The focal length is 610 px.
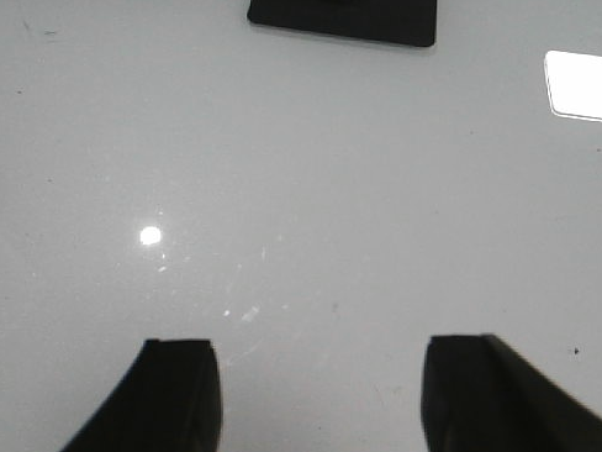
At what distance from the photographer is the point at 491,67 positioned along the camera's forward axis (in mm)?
513

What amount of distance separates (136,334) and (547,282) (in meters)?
0.27

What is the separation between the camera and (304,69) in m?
0.50

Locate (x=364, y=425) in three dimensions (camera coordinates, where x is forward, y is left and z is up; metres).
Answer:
(0.346, -0.036, -0.113)

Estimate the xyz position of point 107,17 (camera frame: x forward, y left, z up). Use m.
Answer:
(0.518, 0.163, 0.176)

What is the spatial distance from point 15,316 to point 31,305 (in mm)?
11

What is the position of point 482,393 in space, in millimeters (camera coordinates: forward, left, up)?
(95, -28, -26)

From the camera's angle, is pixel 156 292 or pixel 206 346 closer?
pixel 206 346

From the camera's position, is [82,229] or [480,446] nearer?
[480,446]

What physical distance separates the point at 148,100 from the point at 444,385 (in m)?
0.42

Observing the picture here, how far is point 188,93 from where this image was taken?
477mm

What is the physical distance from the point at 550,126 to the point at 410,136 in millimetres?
115

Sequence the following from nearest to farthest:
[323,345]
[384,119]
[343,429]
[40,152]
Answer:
[343,429] < [323,345] < [40,152] < [384,119]

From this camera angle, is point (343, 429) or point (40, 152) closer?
point (343, 429)

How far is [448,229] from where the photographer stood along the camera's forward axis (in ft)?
1.38

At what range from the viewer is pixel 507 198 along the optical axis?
17.25 inches

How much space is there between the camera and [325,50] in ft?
1.68

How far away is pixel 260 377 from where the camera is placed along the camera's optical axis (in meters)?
0.36

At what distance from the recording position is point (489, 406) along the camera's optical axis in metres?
0.09

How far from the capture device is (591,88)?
0.51m

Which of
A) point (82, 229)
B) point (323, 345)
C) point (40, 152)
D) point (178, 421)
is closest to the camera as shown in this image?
point (178, 421)

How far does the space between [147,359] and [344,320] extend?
287 millimetres

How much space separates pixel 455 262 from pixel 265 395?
154 millimetres
